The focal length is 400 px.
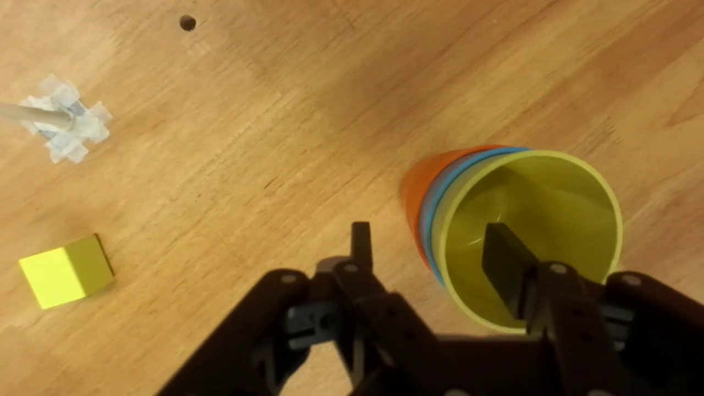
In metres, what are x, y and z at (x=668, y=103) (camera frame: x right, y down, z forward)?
(0.225, -0.069, 0.288)

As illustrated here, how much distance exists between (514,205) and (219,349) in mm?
209

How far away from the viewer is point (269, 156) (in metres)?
0.270

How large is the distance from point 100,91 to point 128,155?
4.2 centimetres

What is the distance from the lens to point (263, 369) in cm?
9.2

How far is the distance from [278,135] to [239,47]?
59 mm

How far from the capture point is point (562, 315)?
0.095 metres

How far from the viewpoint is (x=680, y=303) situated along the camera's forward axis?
0.108 meters

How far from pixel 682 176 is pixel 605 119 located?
0.258ft

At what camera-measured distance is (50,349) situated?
0.929 ft

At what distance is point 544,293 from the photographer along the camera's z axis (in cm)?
10.9

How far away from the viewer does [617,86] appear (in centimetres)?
28.2

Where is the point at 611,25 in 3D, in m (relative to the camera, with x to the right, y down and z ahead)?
(0.174, -0.118, 0.273)

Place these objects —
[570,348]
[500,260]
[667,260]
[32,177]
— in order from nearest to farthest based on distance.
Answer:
[570,348], [500,260], [32,177], [667,260]

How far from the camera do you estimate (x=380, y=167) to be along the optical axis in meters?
0.279

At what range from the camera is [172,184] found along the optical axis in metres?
0.268

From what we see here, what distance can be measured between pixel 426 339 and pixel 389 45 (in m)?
0.220

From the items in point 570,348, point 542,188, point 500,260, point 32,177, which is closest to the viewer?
point 570,348

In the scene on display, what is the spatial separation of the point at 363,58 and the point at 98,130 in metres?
0.175

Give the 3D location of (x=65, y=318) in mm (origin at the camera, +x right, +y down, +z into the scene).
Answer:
(-200, 82, 279)

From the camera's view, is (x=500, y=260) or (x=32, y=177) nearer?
(x=500, y=260)

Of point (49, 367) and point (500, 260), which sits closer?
point (500, 260)
